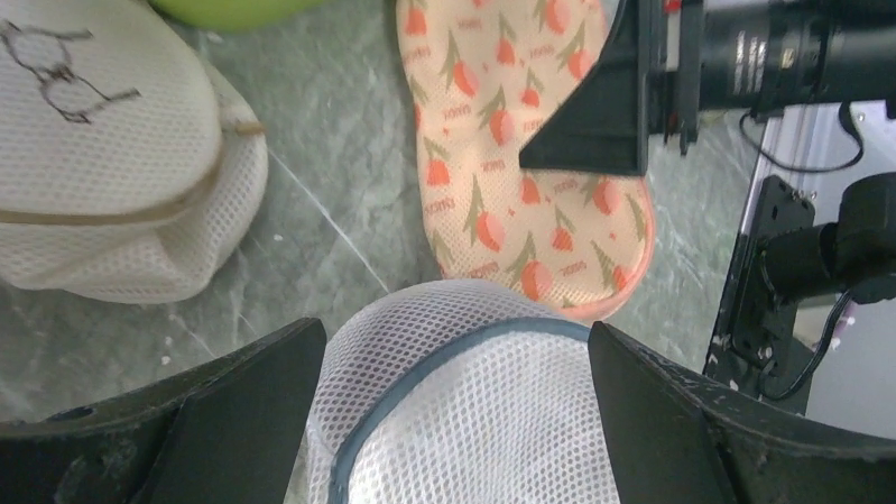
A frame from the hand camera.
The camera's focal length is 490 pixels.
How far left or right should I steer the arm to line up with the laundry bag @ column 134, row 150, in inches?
Around 6.6 in left.
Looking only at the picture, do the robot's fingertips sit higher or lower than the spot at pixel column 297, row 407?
In the picture, the robot's fingertips appear higher than the spot at pixel column 297, row 407.
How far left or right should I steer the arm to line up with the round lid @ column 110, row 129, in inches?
Around 6.9 in left.
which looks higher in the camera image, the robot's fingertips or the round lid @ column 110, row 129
In the camera image, the round lid @ column 110, row 129 appears higher than the robot's fingertips.
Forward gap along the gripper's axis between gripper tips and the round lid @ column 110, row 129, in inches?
Approximately 4.8 in.
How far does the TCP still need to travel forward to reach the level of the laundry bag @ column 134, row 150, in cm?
It's 11.8 cm.
